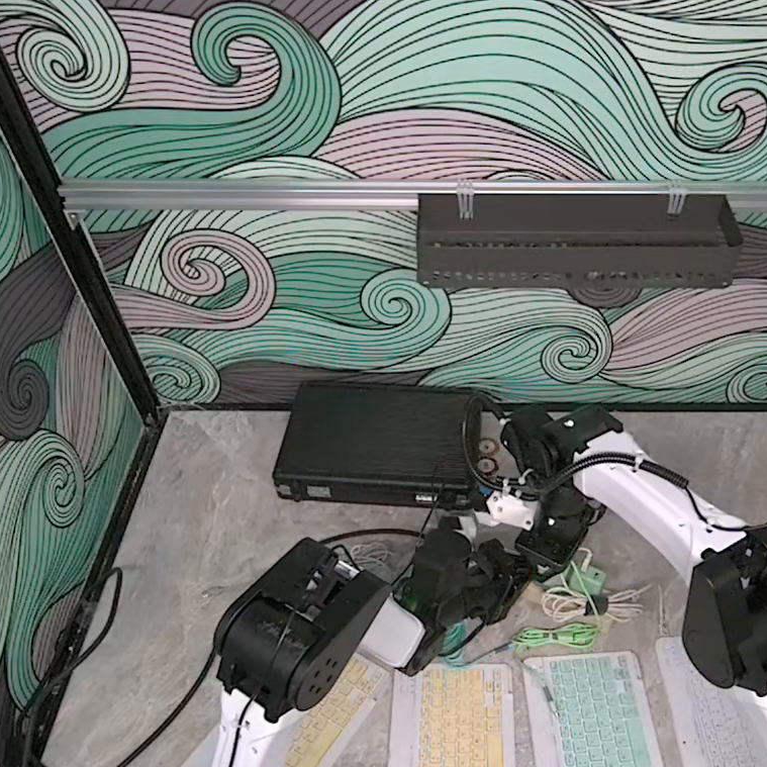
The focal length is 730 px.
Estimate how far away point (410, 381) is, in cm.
124.1
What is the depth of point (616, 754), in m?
0.87
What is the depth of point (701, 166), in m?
0.96
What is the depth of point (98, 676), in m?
0.94
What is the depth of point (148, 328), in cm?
116.6
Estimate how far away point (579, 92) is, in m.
0.89
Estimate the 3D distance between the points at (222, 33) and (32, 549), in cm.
68.0
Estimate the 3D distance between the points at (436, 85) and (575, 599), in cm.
65.3
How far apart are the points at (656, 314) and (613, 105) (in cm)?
34.2
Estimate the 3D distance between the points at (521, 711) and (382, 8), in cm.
83.4
